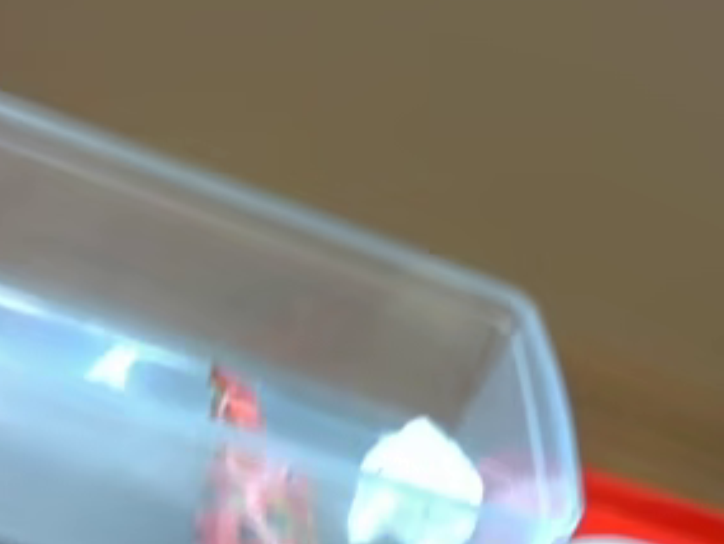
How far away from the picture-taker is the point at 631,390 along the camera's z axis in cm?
61.0

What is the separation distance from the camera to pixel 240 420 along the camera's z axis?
39.7 centimetres

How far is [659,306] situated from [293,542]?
44.9cm

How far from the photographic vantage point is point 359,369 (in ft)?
1.47

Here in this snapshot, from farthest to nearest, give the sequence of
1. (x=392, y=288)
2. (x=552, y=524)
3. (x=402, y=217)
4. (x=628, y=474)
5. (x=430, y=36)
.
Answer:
(x=402, y=217), (x=430, y=36), (x=628, y=474), (x=392, y=288), (x=552, y=524)

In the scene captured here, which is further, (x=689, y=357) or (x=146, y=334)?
(x=689, y=357)

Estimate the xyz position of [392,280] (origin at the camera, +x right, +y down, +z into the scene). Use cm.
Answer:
(1.6, 0.5, 42.0)

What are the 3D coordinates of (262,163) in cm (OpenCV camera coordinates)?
(-7.0, -7.7, 60.9)

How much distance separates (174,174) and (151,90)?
7.95 inches

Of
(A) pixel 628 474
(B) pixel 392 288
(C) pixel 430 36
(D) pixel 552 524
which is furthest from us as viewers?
(C) pixel 430 36

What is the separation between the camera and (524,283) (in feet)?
2.08

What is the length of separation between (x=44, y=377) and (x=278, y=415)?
0.657ft

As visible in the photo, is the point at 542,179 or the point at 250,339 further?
the point at 542,179

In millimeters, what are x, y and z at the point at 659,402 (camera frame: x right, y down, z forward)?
(228, 100, 610)

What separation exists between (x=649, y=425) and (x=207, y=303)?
32.7 centimetres

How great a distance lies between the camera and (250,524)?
10.57 inches

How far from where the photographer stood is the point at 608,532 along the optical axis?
43.9 cm

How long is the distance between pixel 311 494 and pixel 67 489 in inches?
3.25

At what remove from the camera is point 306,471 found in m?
0.26

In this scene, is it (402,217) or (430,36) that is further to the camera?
(402,217)

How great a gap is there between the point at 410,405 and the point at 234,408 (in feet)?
0.34

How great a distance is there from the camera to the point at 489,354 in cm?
42.5

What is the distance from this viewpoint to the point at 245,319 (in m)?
0.44
